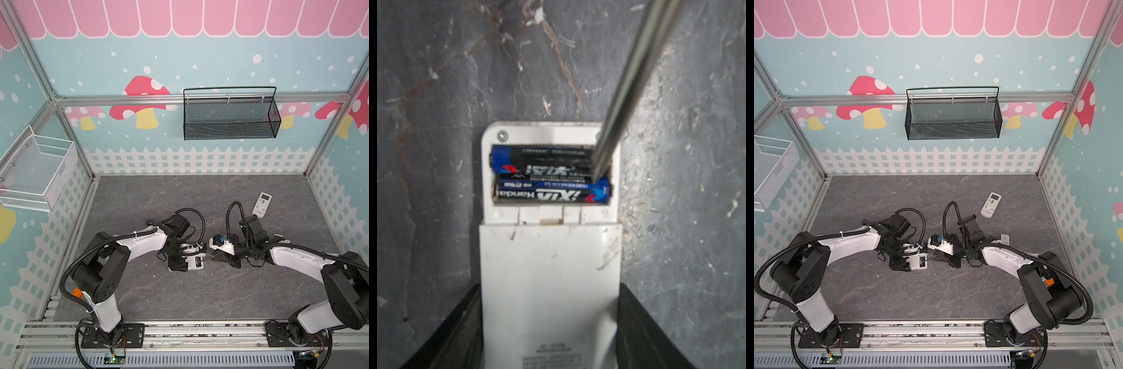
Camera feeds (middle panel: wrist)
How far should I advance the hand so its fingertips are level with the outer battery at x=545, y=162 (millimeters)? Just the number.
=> 8
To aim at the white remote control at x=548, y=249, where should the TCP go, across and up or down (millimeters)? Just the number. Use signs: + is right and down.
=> 1, -30
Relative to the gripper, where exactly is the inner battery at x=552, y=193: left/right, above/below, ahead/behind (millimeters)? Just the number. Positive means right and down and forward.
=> 3, -49, 5
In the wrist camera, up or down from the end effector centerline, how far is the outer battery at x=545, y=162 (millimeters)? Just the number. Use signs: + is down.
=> -59
